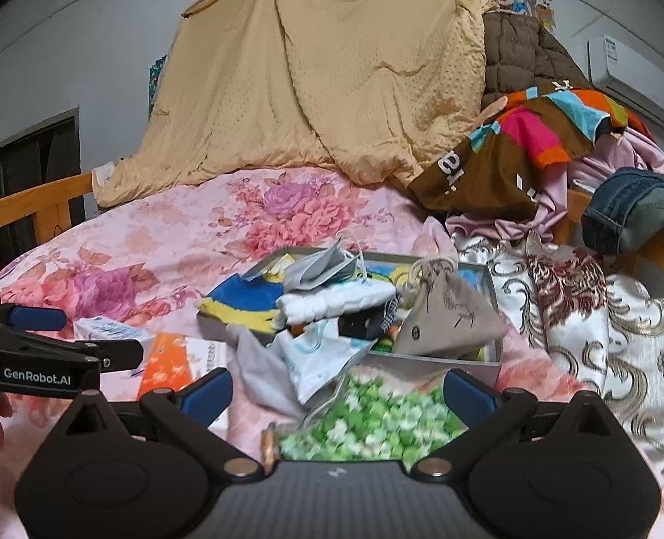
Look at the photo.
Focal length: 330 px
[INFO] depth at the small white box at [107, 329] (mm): 316
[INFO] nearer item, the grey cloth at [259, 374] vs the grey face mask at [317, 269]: grey cloth
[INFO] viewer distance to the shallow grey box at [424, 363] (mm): 280
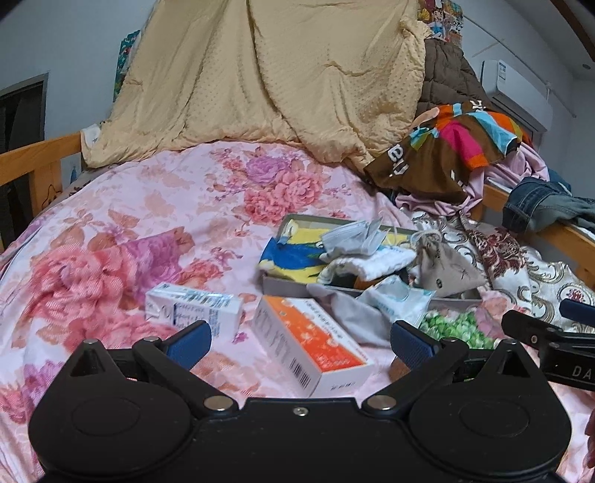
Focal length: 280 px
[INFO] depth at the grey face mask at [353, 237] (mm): 424
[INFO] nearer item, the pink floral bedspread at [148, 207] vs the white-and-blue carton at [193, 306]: white-and-blue carton
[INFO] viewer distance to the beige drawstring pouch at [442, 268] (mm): 391
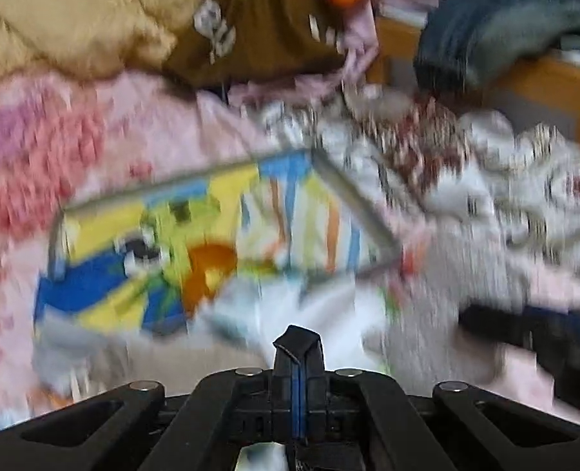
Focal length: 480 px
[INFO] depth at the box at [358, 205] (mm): 549
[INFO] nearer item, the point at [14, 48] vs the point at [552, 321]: point at [552, 321]
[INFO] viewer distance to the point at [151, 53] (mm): 780
